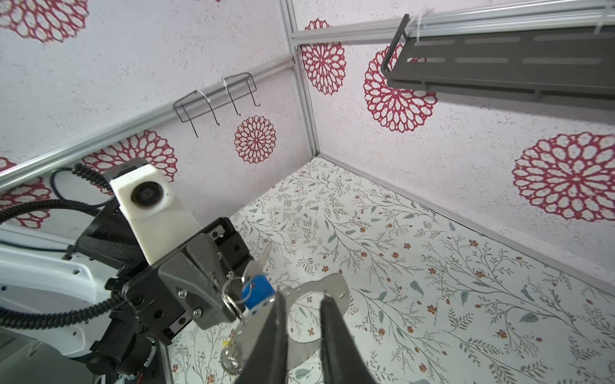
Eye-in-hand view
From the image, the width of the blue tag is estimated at two centimetres.
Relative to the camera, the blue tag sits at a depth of fifteen centimetres.
